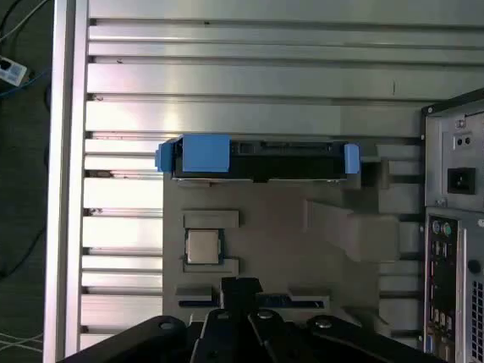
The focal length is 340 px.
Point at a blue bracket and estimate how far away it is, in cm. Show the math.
Position in the image: (352, 160)
Endpoints: (352, 144), (352, 173)
Span in the image = 173 − 144 = 29 px
Actual span ≈ 1.6 cm
Distance = focal length × actual span / span in the image = 340 × 1.6 / 29 = 18.8 cm
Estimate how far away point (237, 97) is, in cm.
35.1
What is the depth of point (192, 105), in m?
0.35
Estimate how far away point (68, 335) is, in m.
0.34
